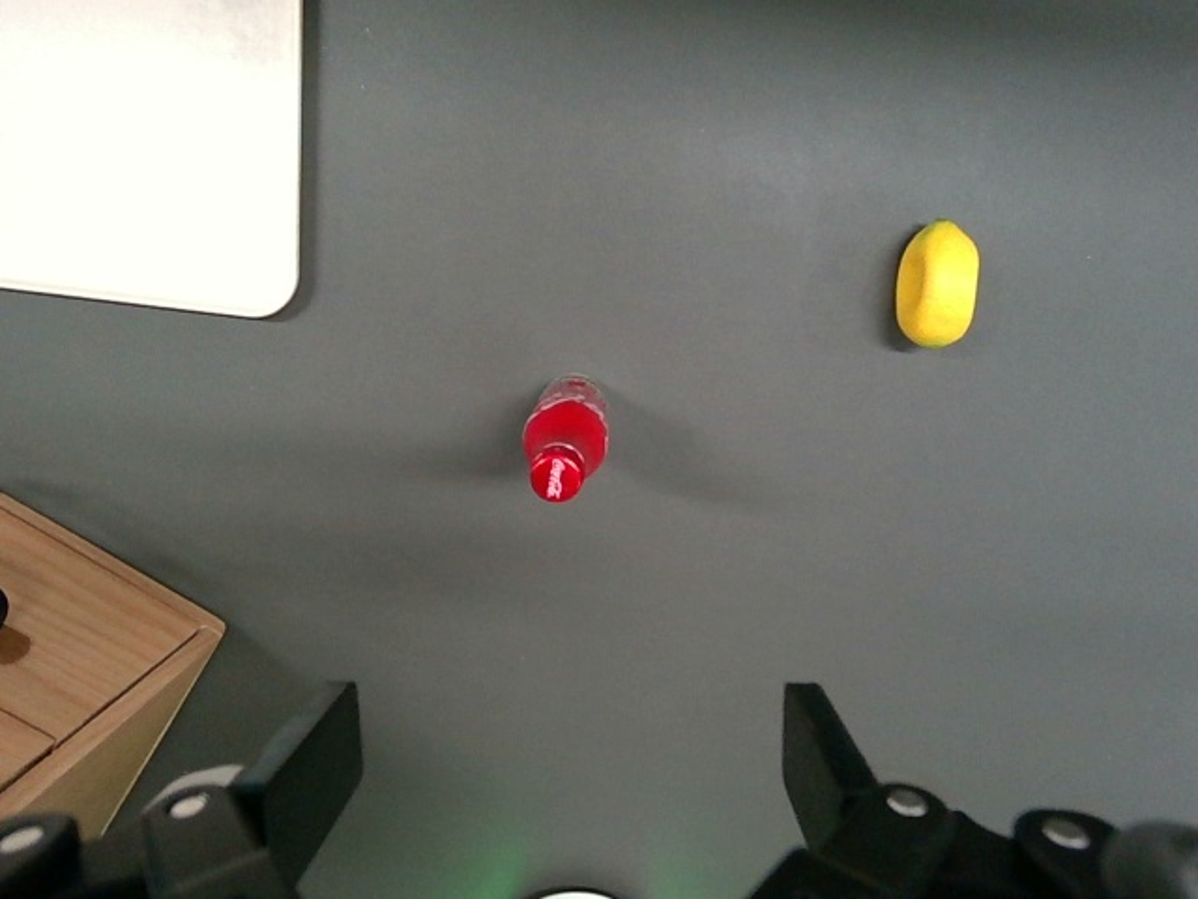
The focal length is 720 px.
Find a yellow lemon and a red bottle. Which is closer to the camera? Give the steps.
Yellow lemon: pixel (938, 285), depth ≈ 47.5 cm
Red bottle: pixel (562, 437), depth ≈ 40.2 cm
Comparison: 40.2 < 47.5
Closer to the camera: red bottle
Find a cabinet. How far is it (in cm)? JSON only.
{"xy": [85, 677], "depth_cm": 47.7}
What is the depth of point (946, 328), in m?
0.487
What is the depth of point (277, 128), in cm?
50.1
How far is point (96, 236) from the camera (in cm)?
52.0
